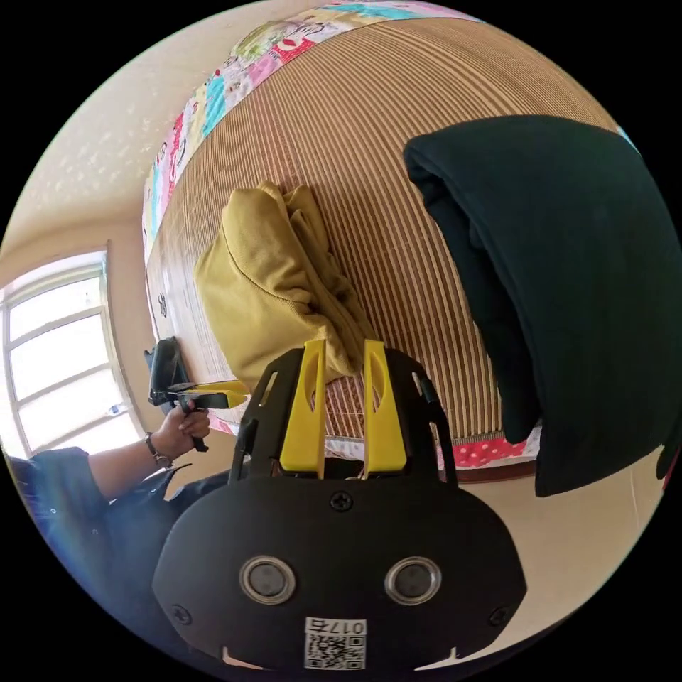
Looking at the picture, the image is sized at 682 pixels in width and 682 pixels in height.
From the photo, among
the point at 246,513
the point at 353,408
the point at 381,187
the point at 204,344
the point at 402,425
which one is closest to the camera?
the point at 246,513

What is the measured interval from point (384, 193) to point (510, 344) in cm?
19.6

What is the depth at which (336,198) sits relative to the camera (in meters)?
0.202

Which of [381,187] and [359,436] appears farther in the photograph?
[359,436]

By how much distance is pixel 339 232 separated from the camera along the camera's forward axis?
212 millimetres

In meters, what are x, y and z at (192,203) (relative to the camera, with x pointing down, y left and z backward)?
(-0.399, 0.401, -0.369)

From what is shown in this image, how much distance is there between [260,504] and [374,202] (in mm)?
256

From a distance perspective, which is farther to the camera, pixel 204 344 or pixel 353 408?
pixel 204 344

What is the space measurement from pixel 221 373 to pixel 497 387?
542 millimetres

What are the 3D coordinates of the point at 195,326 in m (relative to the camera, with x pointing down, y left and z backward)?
(-0.065, 0.406, -0.482)

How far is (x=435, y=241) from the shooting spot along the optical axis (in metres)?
0.166

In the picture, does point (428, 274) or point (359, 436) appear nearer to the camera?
point (428, 274)

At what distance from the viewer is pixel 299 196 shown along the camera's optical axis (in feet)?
0.653

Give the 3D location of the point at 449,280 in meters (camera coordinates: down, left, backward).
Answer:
(-0.067, -0.108, -0.170)

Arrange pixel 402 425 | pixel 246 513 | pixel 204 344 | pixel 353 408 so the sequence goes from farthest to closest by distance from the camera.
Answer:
pixel 204 344, pixel 353 408, pixel 402 425, pixel 246 513

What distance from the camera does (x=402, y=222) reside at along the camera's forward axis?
176 millimetres

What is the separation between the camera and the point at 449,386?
0.194m

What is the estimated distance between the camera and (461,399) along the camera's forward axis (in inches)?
7.45

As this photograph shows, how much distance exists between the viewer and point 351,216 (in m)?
0.201

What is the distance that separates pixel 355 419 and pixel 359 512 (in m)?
0.231

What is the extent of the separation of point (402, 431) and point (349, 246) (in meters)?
0.207

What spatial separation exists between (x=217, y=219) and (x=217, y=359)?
0.329 m

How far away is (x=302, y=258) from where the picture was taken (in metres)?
0.188
